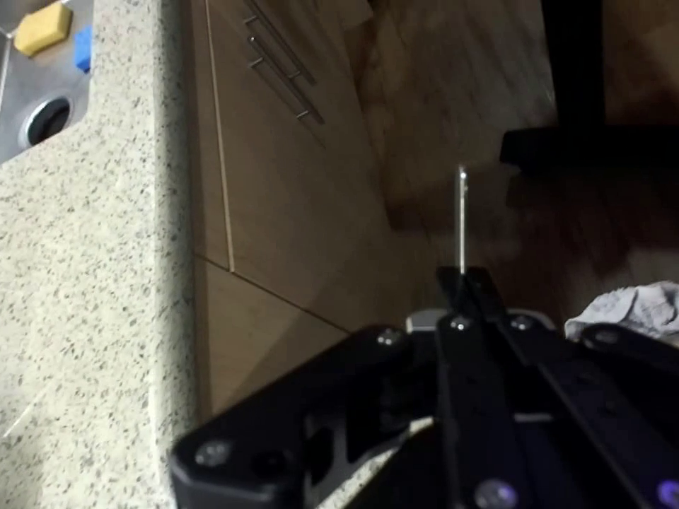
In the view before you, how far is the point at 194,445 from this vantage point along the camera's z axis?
0.089 metres

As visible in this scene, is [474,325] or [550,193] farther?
[550,193]

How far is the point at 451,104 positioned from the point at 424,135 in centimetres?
10.8

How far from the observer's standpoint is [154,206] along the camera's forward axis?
0.407 m

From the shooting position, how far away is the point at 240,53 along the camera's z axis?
2.336 ft

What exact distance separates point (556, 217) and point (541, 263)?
4.45 inches

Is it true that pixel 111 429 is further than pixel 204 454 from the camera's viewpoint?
Yes

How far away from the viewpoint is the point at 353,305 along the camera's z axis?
77.2 cm

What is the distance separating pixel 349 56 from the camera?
1591 millimetres

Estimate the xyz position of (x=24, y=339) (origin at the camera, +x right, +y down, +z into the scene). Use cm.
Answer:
(-24.0, 6.5, 41.3)

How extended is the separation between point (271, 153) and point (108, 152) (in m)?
0.258

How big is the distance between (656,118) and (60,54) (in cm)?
119.0

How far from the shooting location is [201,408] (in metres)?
0.358

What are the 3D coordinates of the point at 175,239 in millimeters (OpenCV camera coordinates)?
(-121, -11, 393)

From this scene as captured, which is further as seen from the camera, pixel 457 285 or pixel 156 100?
pixel 156 100

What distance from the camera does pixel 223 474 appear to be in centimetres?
8.3

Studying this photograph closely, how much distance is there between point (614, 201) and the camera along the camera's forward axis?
109.3 centimetres
